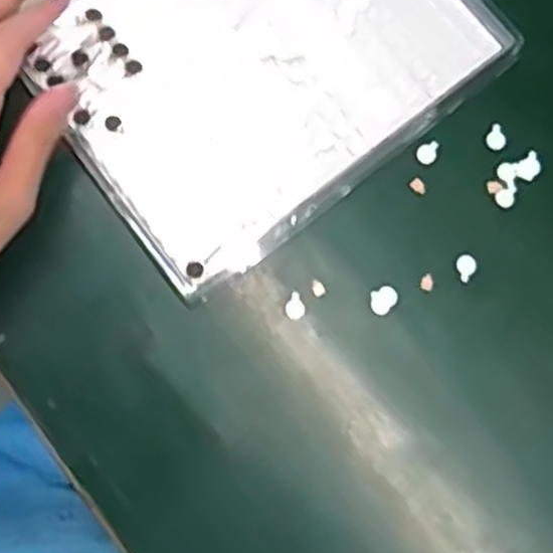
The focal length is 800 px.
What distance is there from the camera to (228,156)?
1.300 ft

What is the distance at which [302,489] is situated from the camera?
39.3 centimetres

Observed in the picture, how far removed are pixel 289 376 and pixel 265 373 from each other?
0.011 m

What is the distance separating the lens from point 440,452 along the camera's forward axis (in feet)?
1.302

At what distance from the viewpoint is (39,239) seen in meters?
0.398

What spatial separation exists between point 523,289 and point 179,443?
0.182 m

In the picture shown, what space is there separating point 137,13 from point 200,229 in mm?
118

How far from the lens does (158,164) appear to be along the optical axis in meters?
0.394

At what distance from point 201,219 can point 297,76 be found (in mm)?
88

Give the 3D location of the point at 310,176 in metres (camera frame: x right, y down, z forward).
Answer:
(0.016, -0.050, 0.396)

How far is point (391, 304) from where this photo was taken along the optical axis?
0.403 meters

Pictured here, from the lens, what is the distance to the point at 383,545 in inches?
15.41

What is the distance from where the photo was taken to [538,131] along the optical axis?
414 millimetres

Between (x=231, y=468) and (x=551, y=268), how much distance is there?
0.599ft

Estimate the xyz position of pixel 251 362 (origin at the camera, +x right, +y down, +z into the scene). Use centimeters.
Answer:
(-1.3, 4.0, 39.5)

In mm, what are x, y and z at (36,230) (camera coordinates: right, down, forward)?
(-122, -23, 398)

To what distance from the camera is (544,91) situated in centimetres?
41.5

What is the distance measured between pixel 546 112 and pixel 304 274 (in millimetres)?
151
